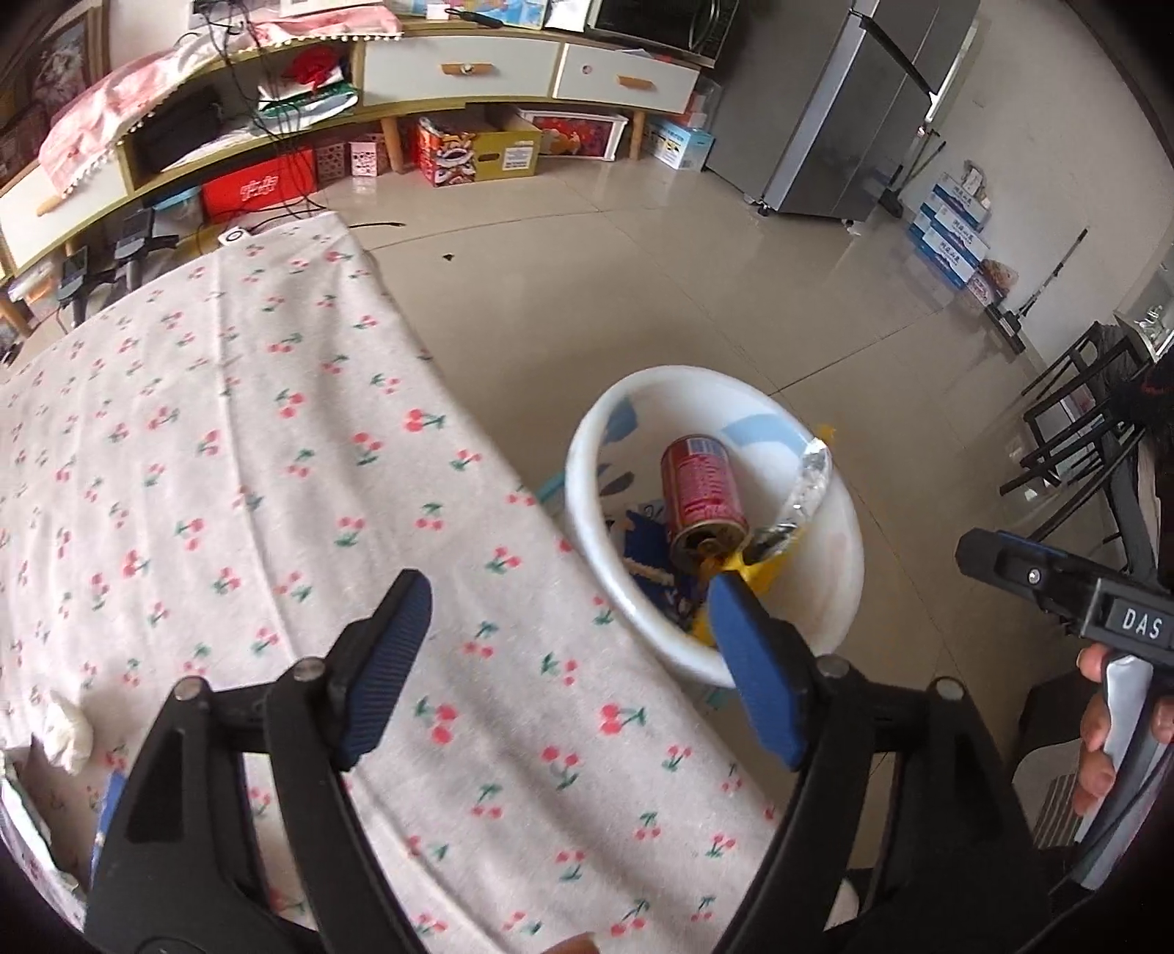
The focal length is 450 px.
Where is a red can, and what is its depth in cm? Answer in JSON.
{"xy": [703, 508], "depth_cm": 25.1}
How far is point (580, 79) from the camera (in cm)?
84.8
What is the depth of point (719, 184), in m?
1.27
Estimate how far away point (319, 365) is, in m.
0.20
